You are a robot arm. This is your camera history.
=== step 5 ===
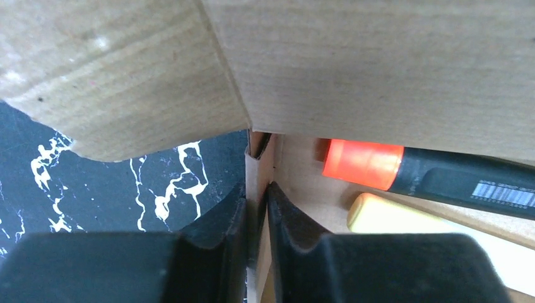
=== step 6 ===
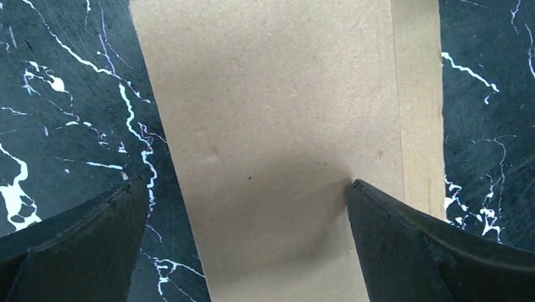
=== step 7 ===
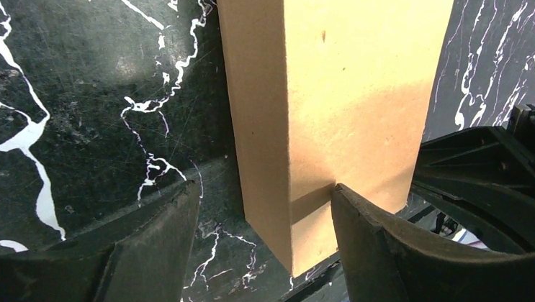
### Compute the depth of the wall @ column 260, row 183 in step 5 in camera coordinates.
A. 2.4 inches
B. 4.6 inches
B.

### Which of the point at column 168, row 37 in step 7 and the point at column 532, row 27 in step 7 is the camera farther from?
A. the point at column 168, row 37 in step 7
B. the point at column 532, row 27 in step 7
B.

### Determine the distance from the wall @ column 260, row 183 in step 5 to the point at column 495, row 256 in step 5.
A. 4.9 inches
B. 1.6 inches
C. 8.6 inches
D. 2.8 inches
A.

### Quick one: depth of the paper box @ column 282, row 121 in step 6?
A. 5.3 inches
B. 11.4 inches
A.

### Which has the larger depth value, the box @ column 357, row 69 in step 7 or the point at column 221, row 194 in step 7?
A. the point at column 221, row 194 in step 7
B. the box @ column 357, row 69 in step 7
A.

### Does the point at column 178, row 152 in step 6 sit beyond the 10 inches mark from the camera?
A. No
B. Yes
A.

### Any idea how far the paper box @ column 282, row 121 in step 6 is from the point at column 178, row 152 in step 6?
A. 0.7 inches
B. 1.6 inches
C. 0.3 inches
B.

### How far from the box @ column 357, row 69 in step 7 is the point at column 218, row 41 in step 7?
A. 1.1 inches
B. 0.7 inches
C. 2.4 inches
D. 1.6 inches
C.

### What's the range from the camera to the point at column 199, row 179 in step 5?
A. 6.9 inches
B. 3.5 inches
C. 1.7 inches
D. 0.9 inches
A.

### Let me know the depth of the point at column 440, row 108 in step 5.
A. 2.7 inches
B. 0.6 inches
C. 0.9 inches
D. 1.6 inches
A.

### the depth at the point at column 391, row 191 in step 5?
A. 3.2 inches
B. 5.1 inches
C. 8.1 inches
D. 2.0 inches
B.

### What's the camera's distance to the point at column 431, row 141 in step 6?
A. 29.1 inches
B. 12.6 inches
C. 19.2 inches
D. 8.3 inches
D.

